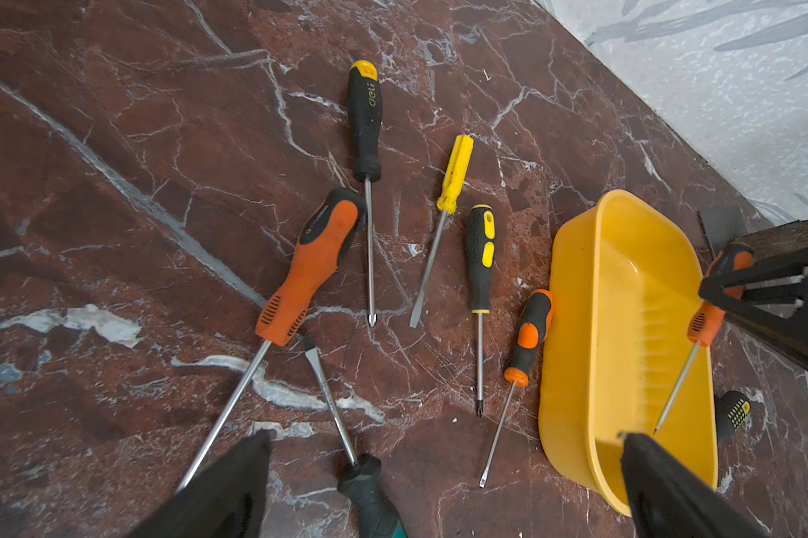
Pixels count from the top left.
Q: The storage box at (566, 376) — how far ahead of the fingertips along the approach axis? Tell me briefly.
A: 5.8 inches along the approach axis.
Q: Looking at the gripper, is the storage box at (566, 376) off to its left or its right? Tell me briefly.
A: Right, no doubt.
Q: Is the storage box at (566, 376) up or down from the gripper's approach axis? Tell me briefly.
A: You'd move down.
